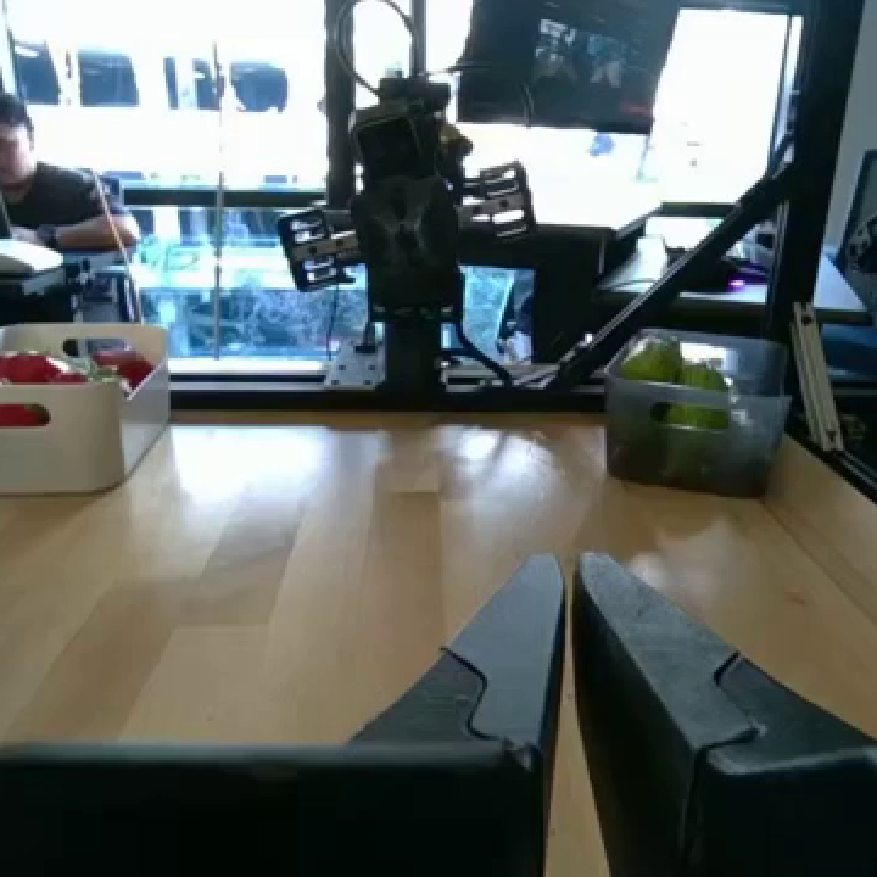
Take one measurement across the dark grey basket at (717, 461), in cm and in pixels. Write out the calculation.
Real span ≈ 13.0 cm
Edges: (607, 403), (783, 422)
Apparent span = √((783 − 607)² + (422 − 403)²) = 177 px
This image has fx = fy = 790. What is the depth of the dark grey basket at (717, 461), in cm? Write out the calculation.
Depth = focal length × real span ÷ apparent span = 790 × 13.0 ÷ 177 = 58.0 cm
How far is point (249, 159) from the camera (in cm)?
334.1
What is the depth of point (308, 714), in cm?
35.6
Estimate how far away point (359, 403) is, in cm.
77.1
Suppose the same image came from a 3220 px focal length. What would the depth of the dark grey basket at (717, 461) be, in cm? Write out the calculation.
Depth = focal length × real span ÷ apparent span = 3220 × 13.0 ÷ 177 = 236.5 cm
